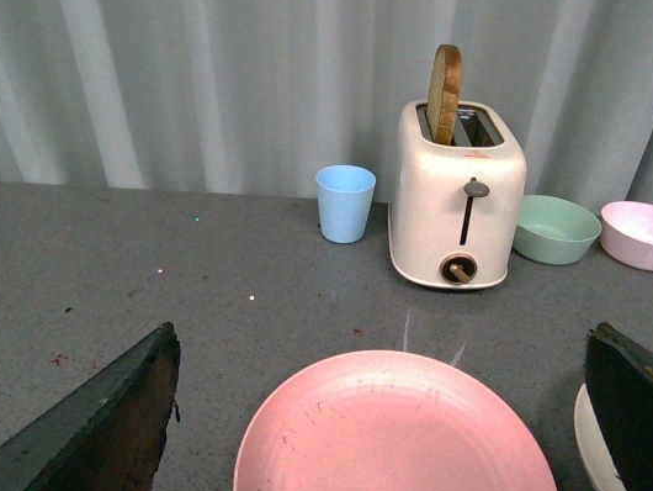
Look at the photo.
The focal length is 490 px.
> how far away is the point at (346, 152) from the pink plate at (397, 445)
44.3 centimetres.
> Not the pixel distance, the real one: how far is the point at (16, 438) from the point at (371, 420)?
38.4 centimetres.
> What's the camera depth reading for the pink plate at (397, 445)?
40.2 centimetres.
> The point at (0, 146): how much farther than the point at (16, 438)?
70.9 centimetres.
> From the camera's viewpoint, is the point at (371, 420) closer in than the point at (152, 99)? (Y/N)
Y.
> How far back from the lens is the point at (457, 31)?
62.6 centimetres.
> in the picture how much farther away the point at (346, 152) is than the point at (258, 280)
14.4 centimetres.
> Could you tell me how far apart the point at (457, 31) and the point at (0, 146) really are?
71.0 centimetres.
